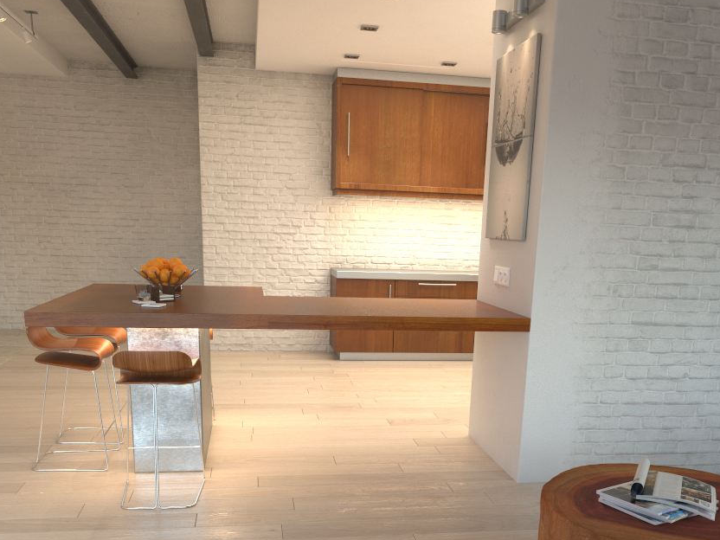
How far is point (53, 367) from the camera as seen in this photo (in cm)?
705

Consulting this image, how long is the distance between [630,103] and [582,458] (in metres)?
1.86

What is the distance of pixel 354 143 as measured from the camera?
786 centimetres

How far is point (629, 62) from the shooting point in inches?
156

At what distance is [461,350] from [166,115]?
14.7ft

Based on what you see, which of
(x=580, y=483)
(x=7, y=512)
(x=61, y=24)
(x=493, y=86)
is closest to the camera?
(x=580, y=483)

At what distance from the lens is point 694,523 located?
2333 mm

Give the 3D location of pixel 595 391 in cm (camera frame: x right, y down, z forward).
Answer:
(130, 65, 406)

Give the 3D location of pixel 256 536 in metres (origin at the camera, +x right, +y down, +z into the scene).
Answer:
(-0.47, 1.17, 3.23)

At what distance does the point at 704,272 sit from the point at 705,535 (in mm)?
2185

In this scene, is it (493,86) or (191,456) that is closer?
(191,456)

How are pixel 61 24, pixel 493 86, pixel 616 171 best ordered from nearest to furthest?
pixel 616 171
pixel 493 86
pixel 61 24

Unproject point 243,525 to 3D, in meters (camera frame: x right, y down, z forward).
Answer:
(-0.54, 1.16, 3.35)

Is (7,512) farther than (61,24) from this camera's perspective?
No

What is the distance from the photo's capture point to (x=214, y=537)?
3201mm

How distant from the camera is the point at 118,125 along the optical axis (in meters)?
9.45

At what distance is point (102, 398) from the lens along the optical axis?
5849 mm

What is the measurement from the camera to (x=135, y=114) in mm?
9474

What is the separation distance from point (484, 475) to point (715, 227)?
1.83 metres

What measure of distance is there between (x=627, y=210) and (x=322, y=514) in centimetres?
222

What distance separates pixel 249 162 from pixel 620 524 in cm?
643

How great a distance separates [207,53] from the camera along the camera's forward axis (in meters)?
7.89

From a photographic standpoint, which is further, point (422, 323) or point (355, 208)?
point (355, 208)
